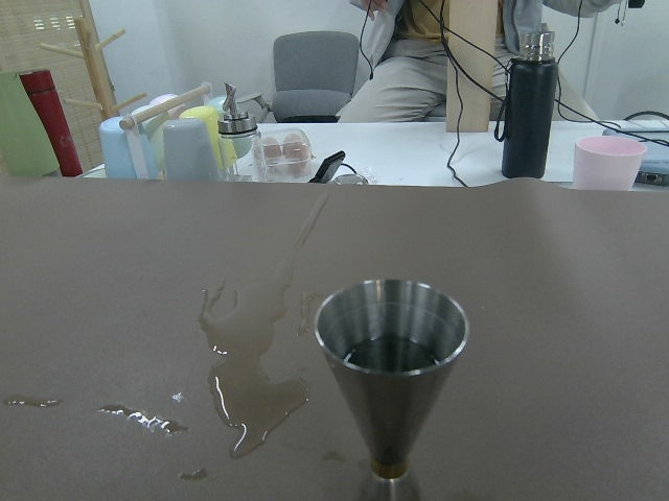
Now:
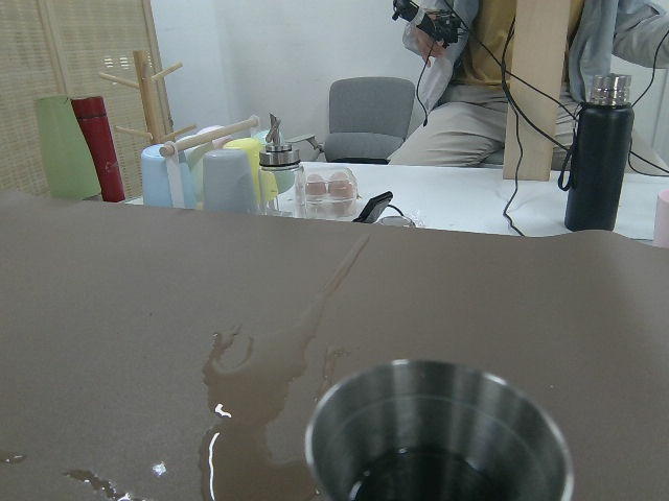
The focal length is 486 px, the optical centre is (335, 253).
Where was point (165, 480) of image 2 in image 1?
[185, 404]
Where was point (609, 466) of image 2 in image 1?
[525, 360]
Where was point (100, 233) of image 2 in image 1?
[73, 208]
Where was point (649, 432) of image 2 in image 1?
[555, 334]
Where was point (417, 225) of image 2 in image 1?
[370, 182]
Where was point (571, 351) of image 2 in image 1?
[499, 279]
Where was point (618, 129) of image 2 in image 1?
[544, 83]
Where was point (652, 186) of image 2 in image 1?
[580, 132]
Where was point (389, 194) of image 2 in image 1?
[342, 153]
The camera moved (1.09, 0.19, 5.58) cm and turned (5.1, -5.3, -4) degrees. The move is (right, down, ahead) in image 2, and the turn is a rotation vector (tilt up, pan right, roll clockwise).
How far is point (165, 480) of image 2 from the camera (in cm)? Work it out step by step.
Match in image 1: (185, 404)
Lens distortion: small
Corrected for the turn = (185, 404) rotated by (-5.1, 5.3, 4) degrees = (218, 439)
Shift in x = 218 - 165 = 53 px
Pixels from centre = 218 - 335 = -117 px
Depth = (focal length · move right - pixels from centre · move ahead) / shift = (486 · 1.09 - (-117) · 5.58) / 53 = (529.74 - (-652.86)) / 53 = 1182.6 / 53 = 22.3 cm
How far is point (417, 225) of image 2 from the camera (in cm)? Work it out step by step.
Match in image 1: (370, 182)
Lens distortion: small
Corrected for the turn = (370, 182) rotated by (-5.1, 5.3, 4) degrees = (419, 229)
Shift in y = 229 - 225 = 4 px, too small to triangulate
Depth ≈ 79.7 cm
